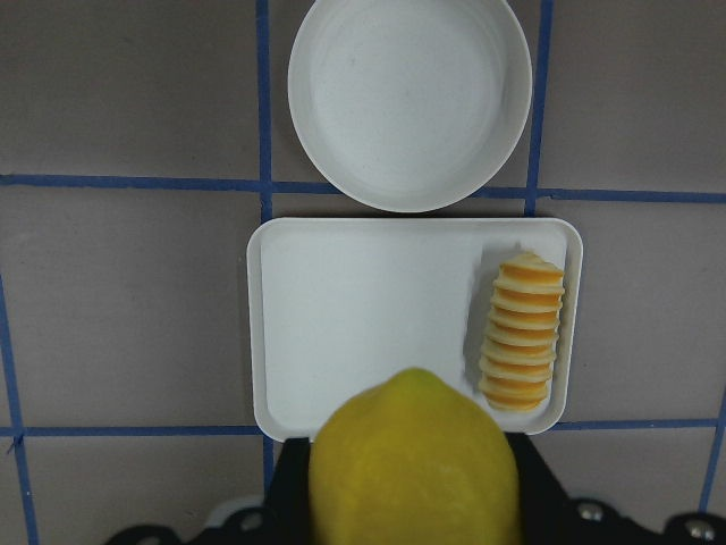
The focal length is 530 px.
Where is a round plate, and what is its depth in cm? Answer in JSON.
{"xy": [407, 102], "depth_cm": 44.6}
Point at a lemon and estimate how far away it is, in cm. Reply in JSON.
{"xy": [414, 461], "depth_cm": 12.4}
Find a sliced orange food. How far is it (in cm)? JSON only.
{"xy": [521, 333], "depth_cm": 46.4}
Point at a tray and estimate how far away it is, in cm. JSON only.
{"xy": [364, 318], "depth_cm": 49.4}
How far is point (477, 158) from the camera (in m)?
0.46
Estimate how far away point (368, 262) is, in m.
0.48
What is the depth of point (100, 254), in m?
0.47
